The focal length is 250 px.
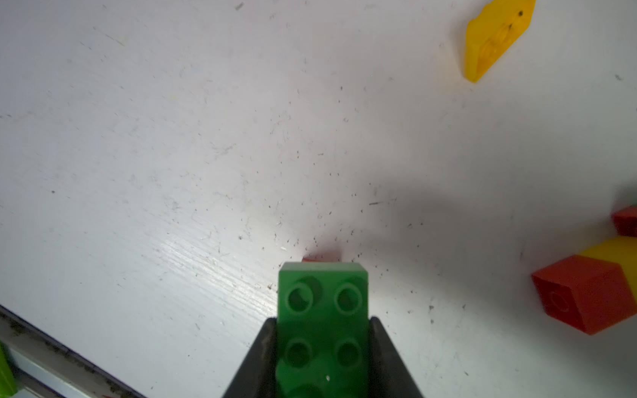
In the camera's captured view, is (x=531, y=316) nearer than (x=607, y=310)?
No

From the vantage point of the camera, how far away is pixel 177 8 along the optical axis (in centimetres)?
20.6

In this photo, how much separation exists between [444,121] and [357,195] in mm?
90

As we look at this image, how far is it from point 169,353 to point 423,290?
0.659 ft

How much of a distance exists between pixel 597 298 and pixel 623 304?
1.7 cm

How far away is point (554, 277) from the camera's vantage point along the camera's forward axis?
0.606ft

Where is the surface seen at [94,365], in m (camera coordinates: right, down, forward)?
(-0.172, 0.119, 0.204)

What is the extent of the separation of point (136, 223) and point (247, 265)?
0.306 feet

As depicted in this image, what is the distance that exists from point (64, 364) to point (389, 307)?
0.829ft

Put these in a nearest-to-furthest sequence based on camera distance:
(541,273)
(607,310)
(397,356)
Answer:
(397,356) → (607,310) → (541,273)

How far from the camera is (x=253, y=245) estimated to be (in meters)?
0.203

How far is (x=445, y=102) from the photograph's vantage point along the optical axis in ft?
0.666

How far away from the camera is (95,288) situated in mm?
204

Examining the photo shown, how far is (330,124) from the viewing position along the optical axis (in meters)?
0.204

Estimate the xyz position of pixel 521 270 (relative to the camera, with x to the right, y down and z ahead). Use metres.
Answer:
(0.160, 0.052, 0.201)

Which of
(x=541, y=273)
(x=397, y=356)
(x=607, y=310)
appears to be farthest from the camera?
(x=541, y=273)

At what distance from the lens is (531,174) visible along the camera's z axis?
0.662 ft

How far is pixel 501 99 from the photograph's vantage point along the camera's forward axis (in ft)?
0.665

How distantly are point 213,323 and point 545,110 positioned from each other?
310 mm

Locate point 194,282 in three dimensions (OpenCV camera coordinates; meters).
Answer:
(-0.097, 0.060, 0.203)

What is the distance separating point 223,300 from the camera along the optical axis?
203 millimetres

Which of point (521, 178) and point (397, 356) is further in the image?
point (521, 178)
